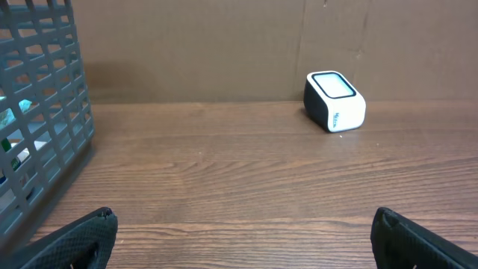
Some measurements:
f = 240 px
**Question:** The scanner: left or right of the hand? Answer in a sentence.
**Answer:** Measured against the claw, the scanner lies right.

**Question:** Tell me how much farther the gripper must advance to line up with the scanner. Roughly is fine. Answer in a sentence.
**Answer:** Ignoring sideways offset, the scanner is ahead of the fingertips along the approach axis by 383 millimeters.

